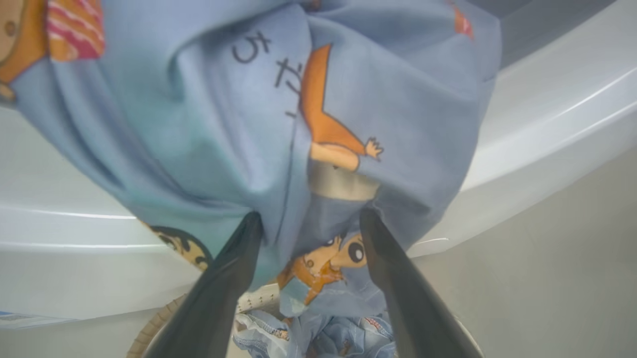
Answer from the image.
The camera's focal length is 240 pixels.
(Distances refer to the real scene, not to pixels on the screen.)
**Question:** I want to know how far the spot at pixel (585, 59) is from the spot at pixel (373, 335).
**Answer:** 28.7 cm

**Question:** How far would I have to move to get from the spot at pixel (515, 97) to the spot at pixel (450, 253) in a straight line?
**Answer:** 37.7 cm

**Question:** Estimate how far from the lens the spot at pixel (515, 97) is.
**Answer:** 13.2 cm

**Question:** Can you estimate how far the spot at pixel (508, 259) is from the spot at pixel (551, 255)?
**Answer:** 11.1 cm

